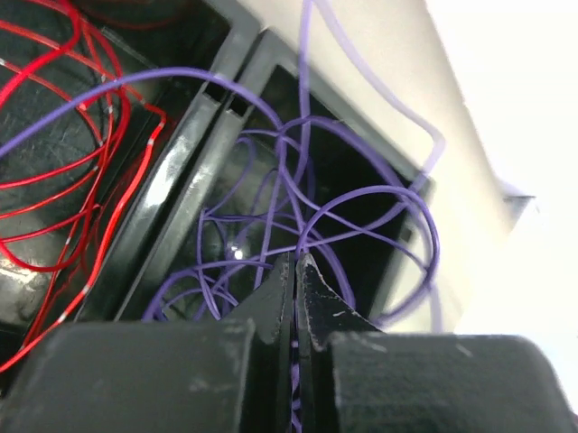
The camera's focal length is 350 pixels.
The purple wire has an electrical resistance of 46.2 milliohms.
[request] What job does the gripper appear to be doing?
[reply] Picking up or sorting wires
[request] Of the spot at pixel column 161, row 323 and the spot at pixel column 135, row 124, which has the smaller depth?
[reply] spot at pixel column 161, row 323
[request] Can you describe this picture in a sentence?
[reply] A black gripper is over a dark bin of tangled purple wire, with red wire in the dark compartment beside it and a pale surface on the right.
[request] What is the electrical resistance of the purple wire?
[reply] The purple wire's electrical resistance is 46.2 milliohms.
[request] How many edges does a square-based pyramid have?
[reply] A square-based pyramid has eight edges.
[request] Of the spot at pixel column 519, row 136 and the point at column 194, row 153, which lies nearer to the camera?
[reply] point at column 194, row 153
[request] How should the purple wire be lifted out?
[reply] Grip one strand and pull it up slowly so the loops don't tighten into a knot.
